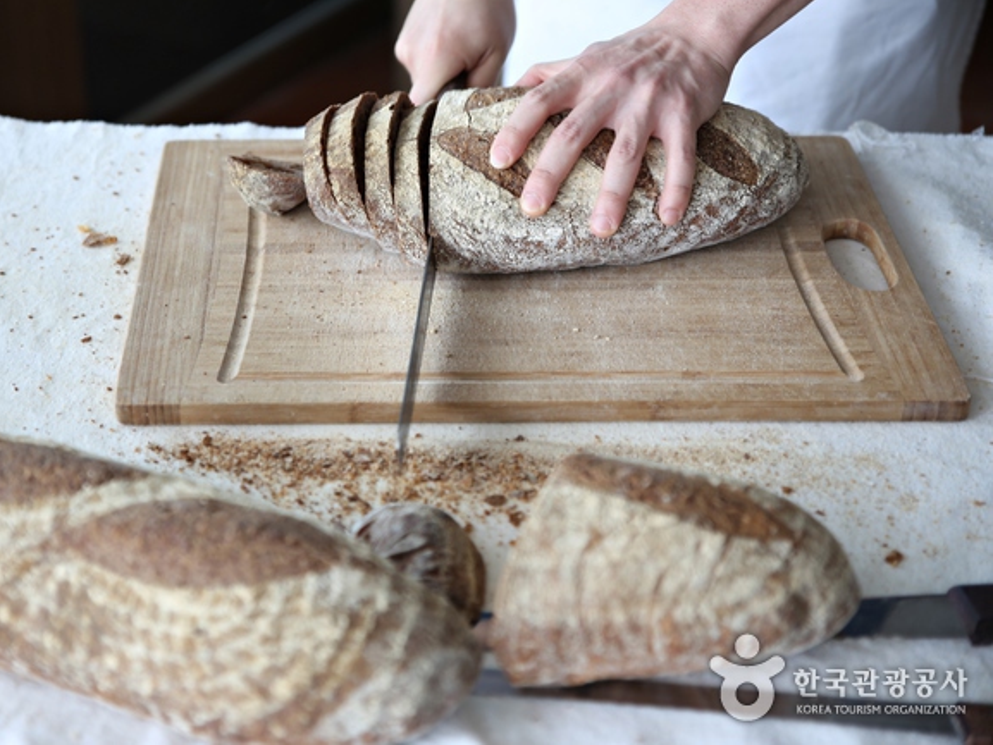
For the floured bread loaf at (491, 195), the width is 97 mm.
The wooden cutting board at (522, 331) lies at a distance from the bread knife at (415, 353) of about 72 mm.
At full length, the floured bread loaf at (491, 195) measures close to 266 mm.
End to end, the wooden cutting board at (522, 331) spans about 423 mm.
